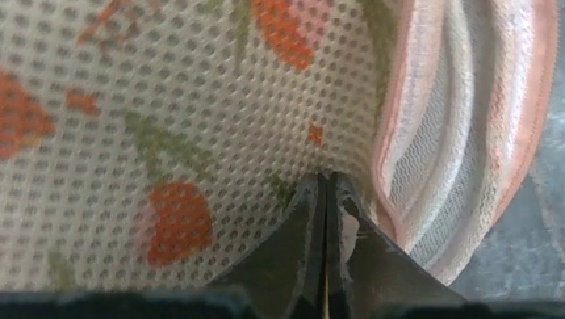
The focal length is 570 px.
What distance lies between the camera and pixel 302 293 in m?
0.079

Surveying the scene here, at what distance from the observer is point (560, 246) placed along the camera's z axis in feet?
0.499

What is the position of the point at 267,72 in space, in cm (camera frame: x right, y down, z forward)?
(-0.3, -1.8, 12.0)

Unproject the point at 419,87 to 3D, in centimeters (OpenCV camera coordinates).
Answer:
(3.2, -1.7, 13.0)

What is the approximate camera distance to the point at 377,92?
0.428 ft

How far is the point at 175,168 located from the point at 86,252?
0.024 metres

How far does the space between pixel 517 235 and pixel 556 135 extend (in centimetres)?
3.0

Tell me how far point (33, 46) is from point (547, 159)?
12.2 cm

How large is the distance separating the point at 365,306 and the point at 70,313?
43 mm

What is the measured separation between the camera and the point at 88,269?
0.122 meters

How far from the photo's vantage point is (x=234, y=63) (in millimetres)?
115

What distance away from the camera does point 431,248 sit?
14.8 centimetres

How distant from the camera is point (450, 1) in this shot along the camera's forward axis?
0.400 ft

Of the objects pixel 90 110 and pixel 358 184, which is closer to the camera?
pixel 90 110

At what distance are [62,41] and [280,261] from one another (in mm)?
54

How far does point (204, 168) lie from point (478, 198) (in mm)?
67

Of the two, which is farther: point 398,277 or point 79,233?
point 79,233

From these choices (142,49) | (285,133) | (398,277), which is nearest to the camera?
(398,277)

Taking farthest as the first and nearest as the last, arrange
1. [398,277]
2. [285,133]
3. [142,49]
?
1. [285,133]
2. [142,49]
3. [398,277]

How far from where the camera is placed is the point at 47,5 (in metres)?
0.097

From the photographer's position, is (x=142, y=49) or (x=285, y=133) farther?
(x=285, y=133)

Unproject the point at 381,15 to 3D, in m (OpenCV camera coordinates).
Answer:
(0.022, -0.032, 0.122)

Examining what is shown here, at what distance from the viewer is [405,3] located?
121 millimetres
